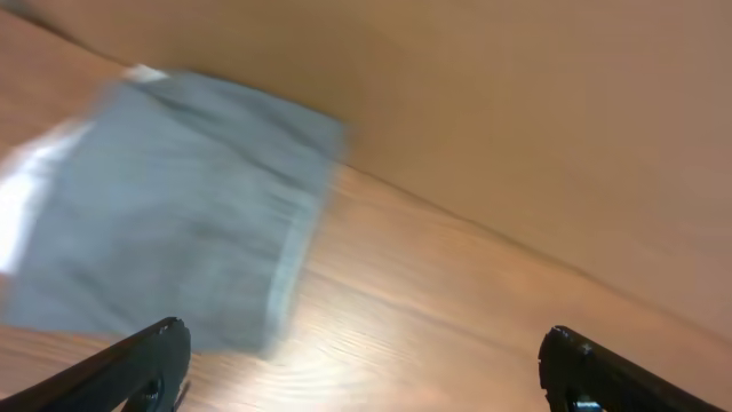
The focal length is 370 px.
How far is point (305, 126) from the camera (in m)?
0.432
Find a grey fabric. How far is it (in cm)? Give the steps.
Pixel: (172, 235)
Opposite edges: (55, 181), (299, 263)
Size in pixels = √((299 − 55)² + (263 − 181)²) = 257 px
True size ≈ 25.9 cm
Distance from the camera = focal length × true size / size in pixels = 370 × 25.9 / 257 = 37.3 cm
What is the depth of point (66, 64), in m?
0.460
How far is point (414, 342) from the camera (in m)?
0.492
